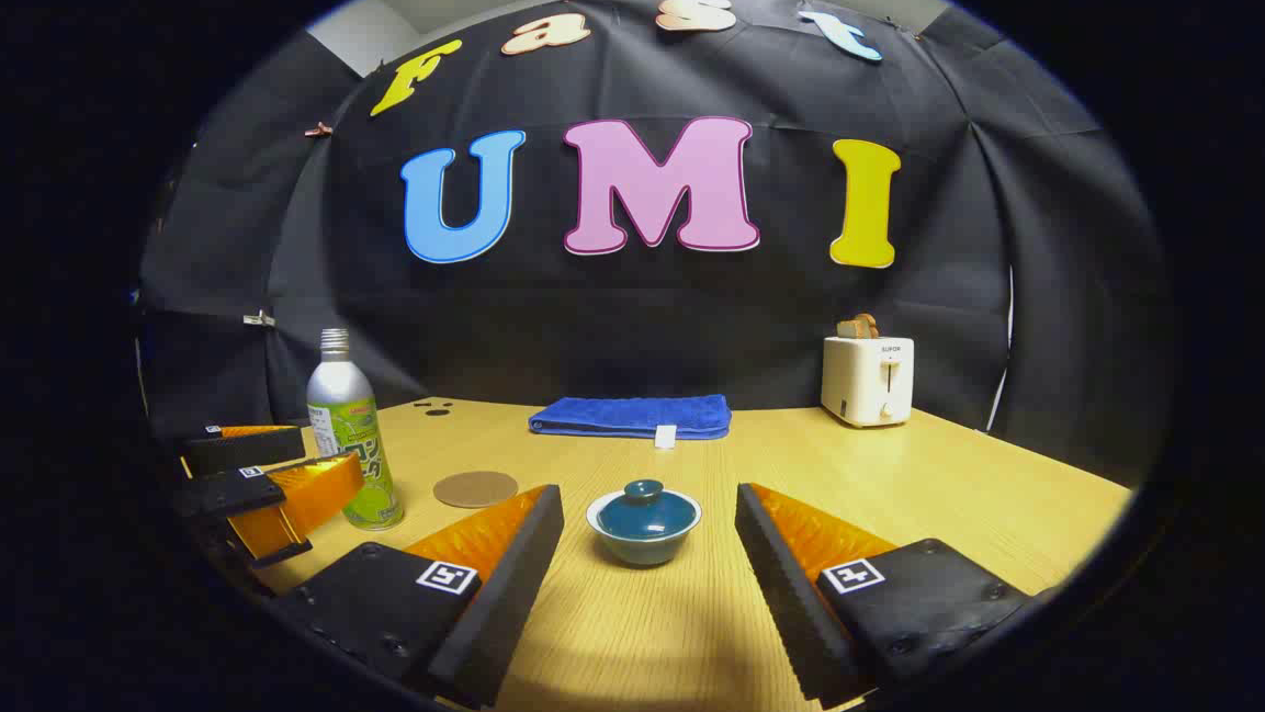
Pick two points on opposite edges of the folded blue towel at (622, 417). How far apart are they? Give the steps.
Real size ≈ 35.2 cm
Edge pixels: (531, 417), (729, 417)
Apparent size = 729 - 531 = 198 px
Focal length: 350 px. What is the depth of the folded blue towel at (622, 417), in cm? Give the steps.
Depth = focal length × real size / apparent size = 350 × 35.2 / 198 = 62.2 cm
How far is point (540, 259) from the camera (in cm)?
67.1
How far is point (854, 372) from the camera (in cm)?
51.0
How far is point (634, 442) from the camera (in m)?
0.530
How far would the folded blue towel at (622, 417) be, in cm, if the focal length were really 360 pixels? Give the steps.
Depth = focal length × real size / apparent size = 360 × 35.2 / 198 = 64.0 cm
